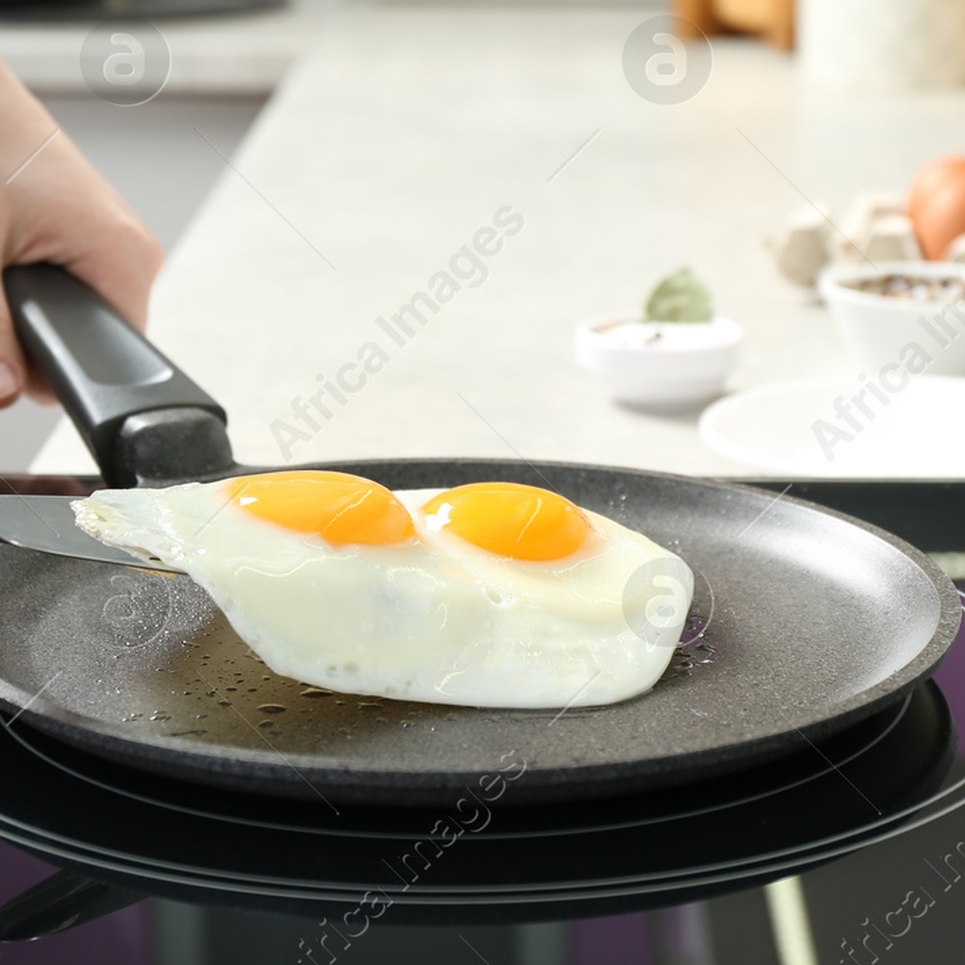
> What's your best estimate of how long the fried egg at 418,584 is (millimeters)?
151 mm.
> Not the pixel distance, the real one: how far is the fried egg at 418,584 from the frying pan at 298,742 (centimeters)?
5.0 cm.
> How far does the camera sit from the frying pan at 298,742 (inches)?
28.7 in.
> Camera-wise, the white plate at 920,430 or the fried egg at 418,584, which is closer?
The fried egg.
